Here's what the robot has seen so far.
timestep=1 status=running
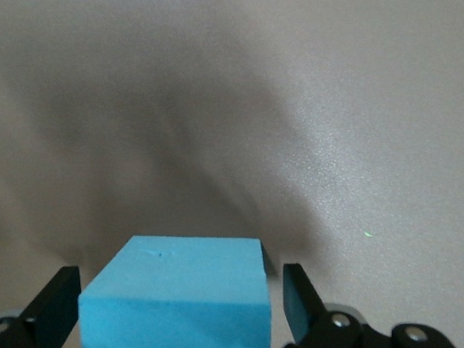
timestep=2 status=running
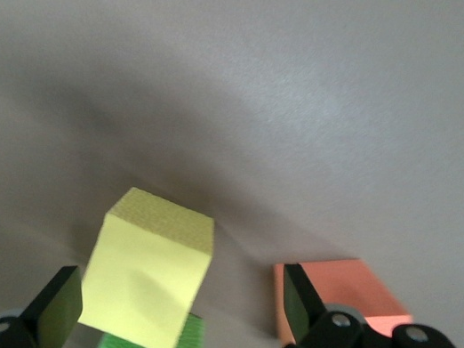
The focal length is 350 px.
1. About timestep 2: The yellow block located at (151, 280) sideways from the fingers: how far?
left: 1.5 cm
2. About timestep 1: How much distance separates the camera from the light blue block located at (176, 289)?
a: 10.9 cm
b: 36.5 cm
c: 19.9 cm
a
